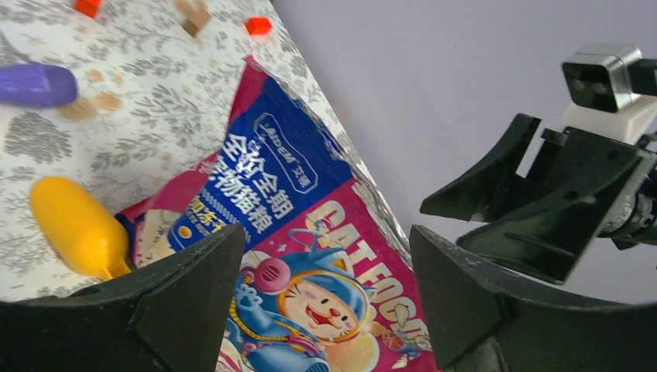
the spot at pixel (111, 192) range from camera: 15.8 in
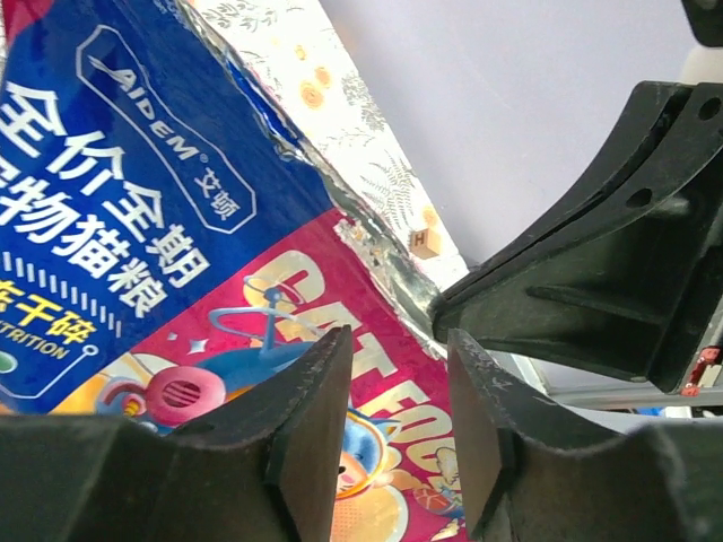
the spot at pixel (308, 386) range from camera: 3.8 in
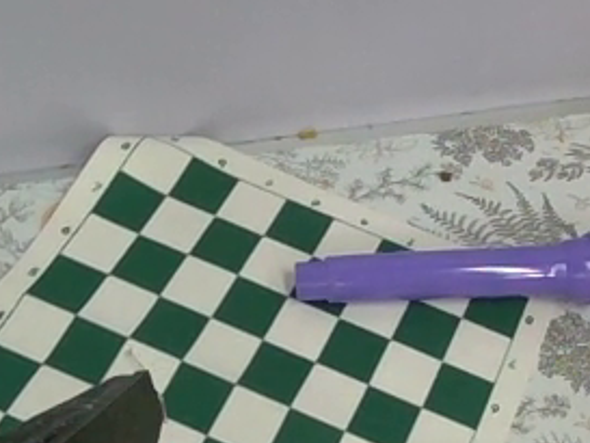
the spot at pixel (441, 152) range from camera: 28.1 in
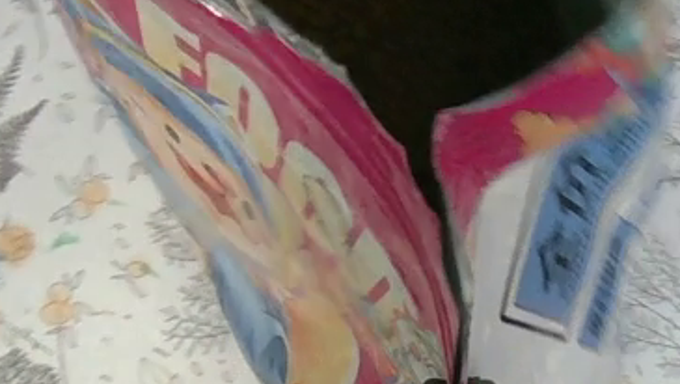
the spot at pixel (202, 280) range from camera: 16.5 in
